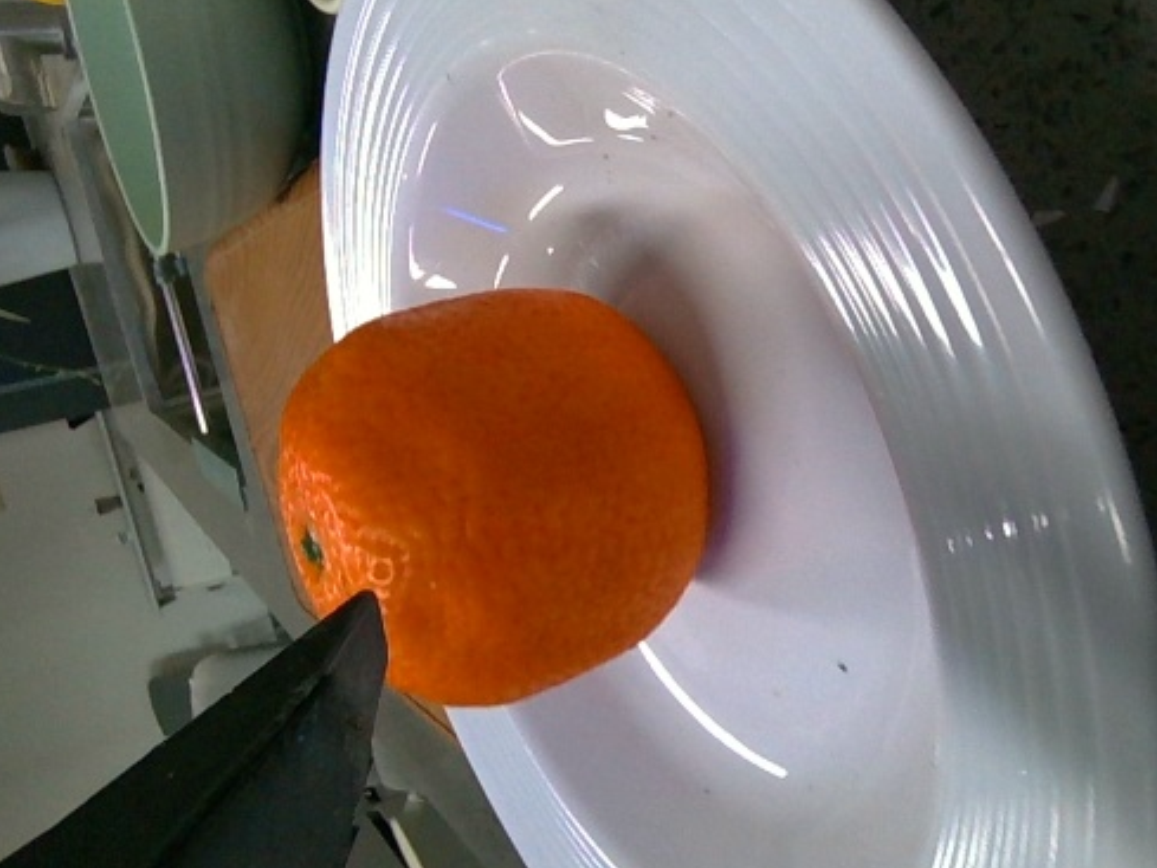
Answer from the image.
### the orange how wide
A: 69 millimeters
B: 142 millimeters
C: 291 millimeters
A: 69 millimeters

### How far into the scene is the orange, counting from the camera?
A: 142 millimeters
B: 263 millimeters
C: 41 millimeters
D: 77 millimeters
A: 142 millimeters

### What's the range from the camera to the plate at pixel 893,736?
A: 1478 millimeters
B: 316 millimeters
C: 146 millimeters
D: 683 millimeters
C: 146 millimeters

